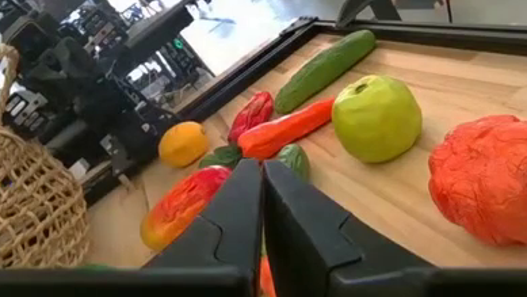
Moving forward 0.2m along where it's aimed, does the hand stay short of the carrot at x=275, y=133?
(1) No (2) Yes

2

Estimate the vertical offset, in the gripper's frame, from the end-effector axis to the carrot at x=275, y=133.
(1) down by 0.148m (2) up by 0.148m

1

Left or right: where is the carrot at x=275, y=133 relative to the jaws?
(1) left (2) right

2

